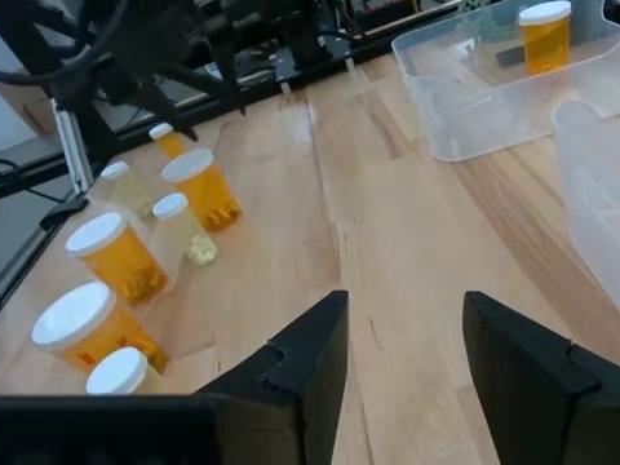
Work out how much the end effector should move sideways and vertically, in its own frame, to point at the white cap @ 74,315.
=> left by 18.0 cm, then down by 7.0 cm
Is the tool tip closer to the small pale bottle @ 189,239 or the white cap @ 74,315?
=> white cap
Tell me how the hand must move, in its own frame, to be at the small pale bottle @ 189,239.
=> left by 16.1 cm, then down by 6.9 cm, then forward by 22.5 cm
